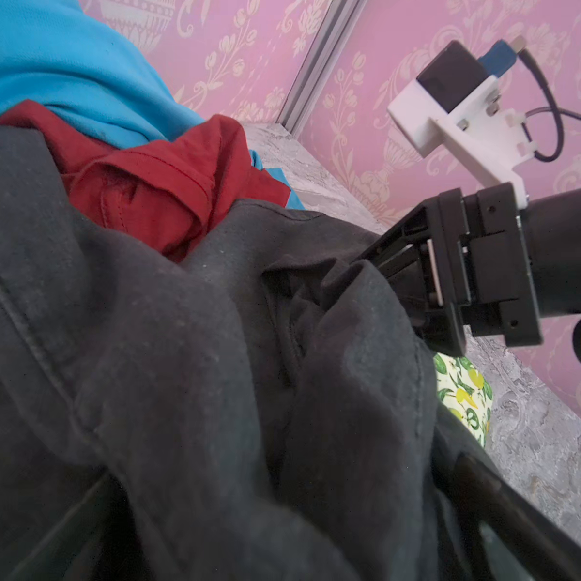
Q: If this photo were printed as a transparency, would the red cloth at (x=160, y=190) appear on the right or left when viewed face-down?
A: right
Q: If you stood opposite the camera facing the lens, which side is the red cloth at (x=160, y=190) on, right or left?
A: right
